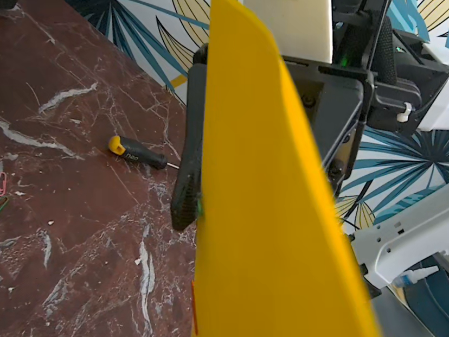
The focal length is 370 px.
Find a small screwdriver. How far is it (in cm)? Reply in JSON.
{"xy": [123, 147], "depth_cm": 48.5}
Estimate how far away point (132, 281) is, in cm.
40.2
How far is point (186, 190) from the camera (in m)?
0.152
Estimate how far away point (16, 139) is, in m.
0.401
